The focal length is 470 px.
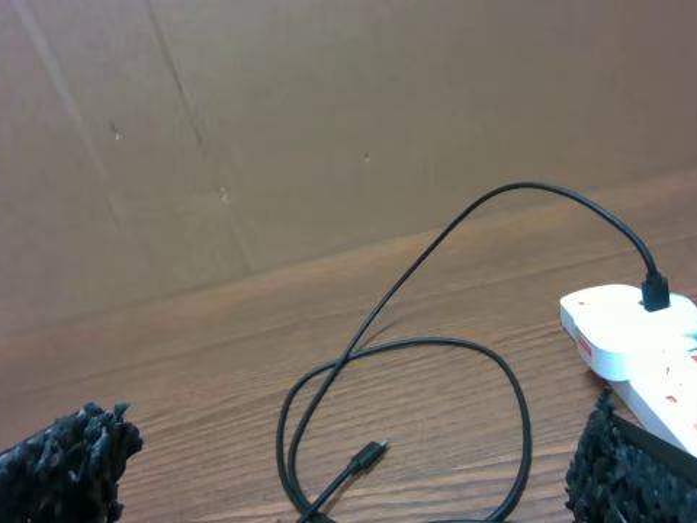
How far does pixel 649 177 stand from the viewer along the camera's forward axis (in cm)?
59.0

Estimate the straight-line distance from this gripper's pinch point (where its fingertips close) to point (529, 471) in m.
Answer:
0.23

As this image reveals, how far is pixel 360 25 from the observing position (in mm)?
530

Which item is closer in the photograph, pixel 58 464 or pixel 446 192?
pixel 58 464

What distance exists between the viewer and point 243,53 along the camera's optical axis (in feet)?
1.78

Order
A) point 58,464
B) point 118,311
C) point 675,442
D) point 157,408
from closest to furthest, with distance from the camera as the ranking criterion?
point 58,464 < point 675,442 < point 157,408 < point 118,311

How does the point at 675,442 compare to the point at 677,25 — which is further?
the point at 677,25

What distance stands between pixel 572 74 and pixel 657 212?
0.617ft

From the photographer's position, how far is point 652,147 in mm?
589

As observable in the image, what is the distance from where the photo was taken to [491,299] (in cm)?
44.7

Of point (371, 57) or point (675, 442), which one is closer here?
point (675, 442)

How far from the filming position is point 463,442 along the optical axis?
31.2 cm

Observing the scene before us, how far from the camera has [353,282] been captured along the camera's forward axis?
556 mm

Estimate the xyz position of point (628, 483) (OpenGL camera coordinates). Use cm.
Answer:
(4.8, -3.8, -7.9)

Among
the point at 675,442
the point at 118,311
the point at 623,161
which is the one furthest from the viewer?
the point at 118,311

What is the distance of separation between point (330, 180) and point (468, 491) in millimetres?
416

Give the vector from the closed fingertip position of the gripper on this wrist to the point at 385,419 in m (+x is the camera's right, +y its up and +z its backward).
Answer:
(0.027, -0.083, -0.256)

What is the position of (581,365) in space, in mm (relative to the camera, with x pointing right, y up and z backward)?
(172, -76, -344)

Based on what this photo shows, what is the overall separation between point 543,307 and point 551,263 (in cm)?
7.8

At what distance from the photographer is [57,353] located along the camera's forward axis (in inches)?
23.65

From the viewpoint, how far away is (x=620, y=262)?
446 mm

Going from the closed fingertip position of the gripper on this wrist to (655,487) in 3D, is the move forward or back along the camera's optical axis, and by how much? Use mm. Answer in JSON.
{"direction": "back", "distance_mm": 23}

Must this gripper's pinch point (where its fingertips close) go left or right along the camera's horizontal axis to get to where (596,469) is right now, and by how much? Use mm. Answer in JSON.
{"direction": "right", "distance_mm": 46}

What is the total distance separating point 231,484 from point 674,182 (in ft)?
1.92

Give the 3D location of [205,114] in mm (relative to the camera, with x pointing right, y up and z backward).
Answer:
(-174, 179, -572)

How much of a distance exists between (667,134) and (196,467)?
2.117 feet

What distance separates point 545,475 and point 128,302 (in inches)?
23.48
